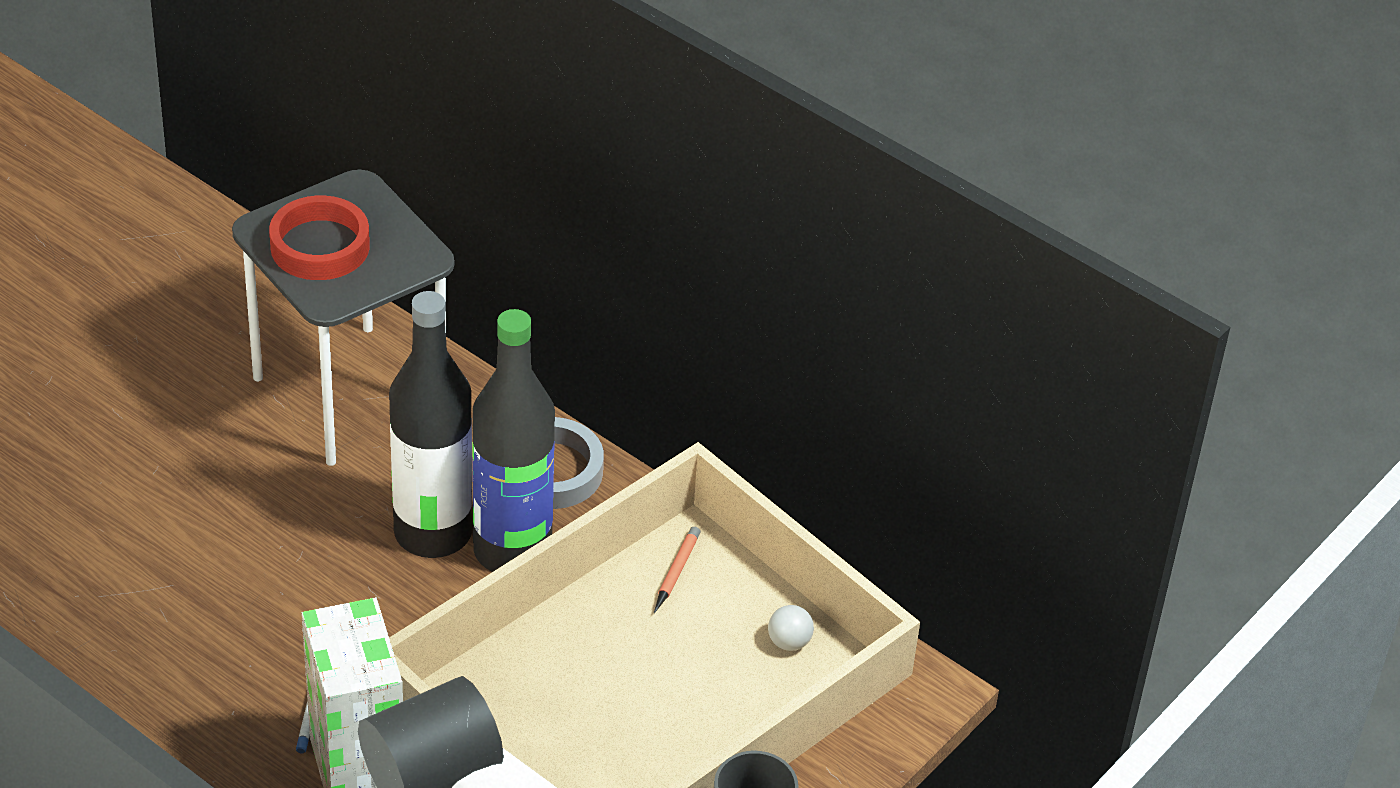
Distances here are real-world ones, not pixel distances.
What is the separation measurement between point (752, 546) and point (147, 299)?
70.4 cm

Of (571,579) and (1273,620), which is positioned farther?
(571,579)

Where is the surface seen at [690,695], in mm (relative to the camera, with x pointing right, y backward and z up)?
(-9, -2775, -278)

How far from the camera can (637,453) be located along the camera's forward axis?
3.506 m

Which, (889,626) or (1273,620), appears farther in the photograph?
(889,626)

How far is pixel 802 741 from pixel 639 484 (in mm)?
307

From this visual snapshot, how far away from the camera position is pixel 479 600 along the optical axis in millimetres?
2764

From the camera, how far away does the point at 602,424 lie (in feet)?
11.551

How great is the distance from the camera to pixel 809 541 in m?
2.820

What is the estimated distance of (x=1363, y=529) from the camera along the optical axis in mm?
2193

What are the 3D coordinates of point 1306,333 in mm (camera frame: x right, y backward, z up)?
(860, -4263, 86)

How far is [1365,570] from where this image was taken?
7.354 ft

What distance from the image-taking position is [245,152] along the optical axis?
12.186 ft

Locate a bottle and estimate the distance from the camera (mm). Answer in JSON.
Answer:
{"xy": [512, 452], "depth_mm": 2751}

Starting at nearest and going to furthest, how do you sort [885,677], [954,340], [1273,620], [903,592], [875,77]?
1. [1273,620]
2. [885,677]
3. [954,340]
4. [903,592]
5. [875,77]

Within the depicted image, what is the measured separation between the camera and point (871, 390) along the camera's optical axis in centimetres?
315.4

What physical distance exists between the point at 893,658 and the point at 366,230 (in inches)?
25.39

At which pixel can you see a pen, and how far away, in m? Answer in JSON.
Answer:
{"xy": [677, 566], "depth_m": 2.872}

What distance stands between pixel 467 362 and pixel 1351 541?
1.147 m
